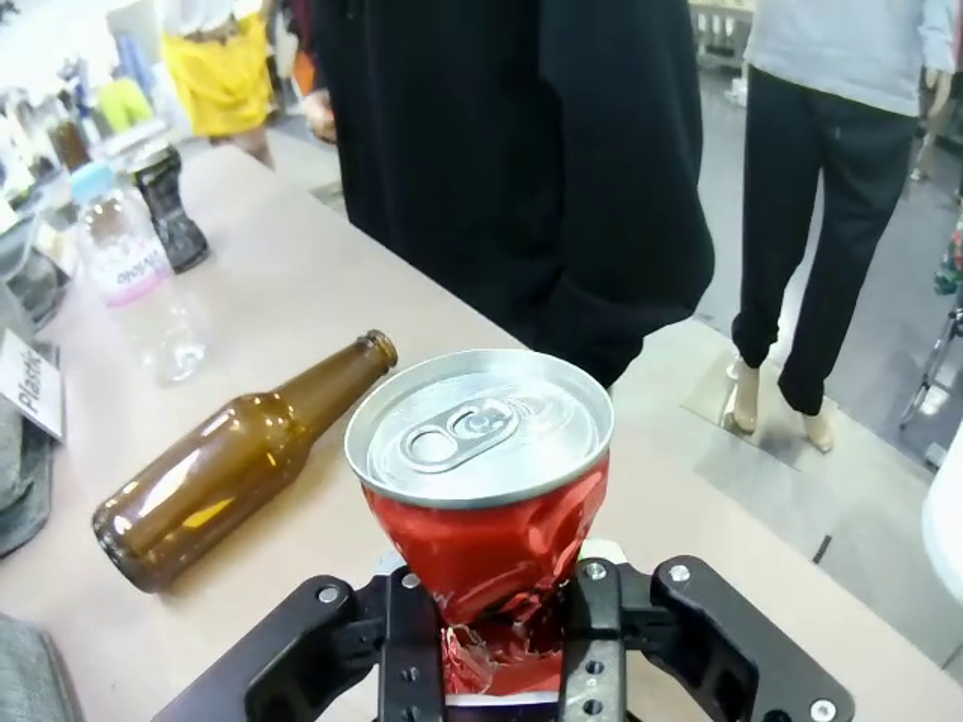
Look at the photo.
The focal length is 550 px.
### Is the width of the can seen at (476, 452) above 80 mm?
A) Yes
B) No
B

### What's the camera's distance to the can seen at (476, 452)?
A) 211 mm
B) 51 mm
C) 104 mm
C

